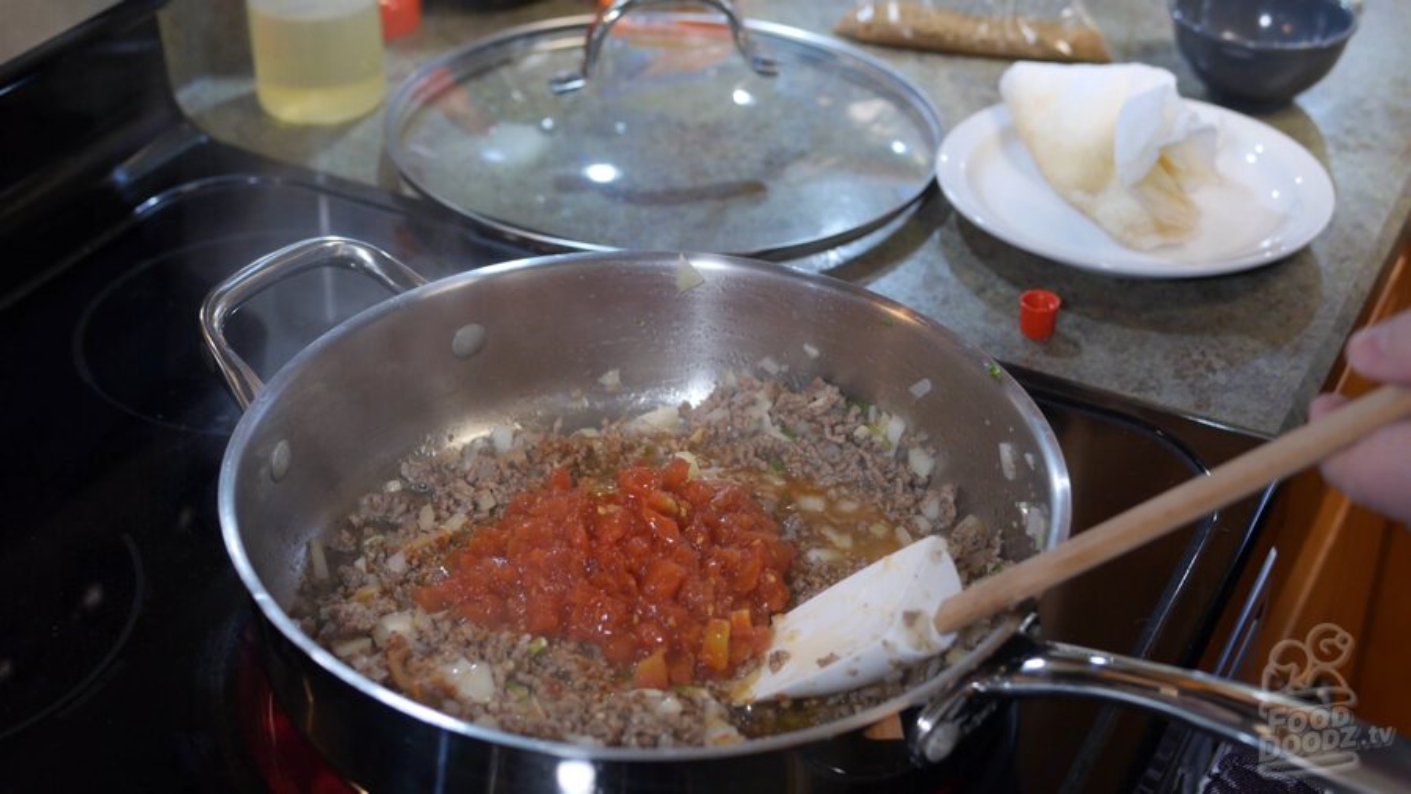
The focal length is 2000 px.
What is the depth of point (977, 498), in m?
0.844
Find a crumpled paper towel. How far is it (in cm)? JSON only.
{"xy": [1115, 145], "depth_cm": 99.4}
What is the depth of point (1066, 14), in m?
1.219
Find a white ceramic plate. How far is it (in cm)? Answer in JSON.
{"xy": [1231, 207], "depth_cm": 102.7}
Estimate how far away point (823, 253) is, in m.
0.996
